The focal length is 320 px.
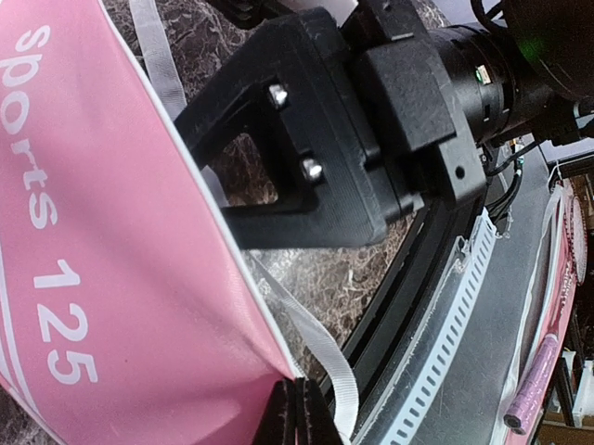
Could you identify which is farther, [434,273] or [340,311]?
[434,273]

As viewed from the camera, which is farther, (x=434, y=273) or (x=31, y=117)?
(x=434, y=273)

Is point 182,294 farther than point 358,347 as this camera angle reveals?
No

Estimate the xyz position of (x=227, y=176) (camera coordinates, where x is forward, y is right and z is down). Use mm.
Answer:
(187, -37, -28)

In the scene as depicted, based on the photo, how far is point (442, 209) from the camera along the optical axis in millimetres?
282

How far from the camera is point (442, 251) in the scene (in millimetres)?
272

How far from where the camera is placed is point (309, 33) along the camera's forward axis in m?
0.07

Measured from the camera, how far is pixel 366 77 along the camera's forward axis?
0.07 m

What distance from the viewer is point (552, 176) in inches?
19.54

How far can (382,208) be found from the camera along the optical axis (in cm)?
8.7

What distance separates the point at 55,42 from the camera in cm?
9.3

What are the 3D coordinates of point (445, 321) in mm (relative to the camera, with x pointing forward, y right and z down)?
(261, 145, 90)

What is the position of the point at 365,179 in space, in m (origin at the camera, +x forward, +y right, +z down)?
(0.078, 0.019, -0.011)

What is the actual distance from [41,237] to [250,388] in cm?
8.9

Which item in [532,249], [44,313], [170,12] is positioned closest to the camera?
[44,313]

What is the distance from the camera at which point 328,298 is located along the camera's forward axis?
207mm

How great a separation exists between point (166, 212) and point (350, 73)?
65 millimetres

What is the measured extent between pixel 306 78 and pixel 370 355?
20.3cm

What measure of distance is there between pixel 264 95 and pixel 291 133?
0.52 inches

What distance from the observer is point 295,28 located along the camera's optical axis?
7.2 centimetres

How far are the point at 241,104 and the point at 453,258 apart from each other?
26.8cm

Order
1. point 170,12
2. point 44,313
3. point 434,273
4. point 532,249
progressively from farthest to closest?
point 532,249, point 434,273, point 170,12, point 44,313
